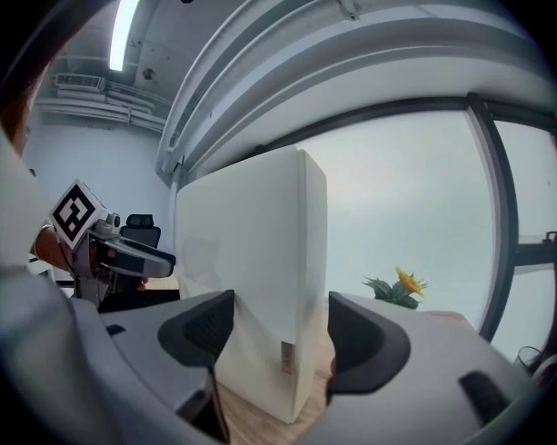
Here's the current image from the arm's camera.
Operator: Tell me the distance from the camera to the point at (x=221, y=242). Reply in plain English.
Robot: Roughly 107 mm from the viewpoint.
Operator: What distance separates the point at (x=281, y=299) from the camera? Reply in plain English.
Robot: Roughly 82 mm from the viewpoint.
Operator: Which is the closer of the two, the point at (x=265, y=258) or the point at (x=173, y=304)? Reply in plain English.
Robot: Closer: the point at (x=173, y=304)
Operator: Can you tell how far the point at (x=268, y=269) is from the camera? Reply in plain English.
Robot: Roughly 88 mm from the viewpoint.
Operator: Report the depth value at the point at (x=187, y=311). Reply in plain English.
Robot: Looks like 51 mm.
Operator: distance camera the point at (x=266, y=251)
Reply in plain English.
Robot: Roughly 89 mm.
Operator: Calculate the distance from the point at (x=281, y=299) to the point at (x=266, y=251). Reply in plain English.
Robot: 33 mm or so.
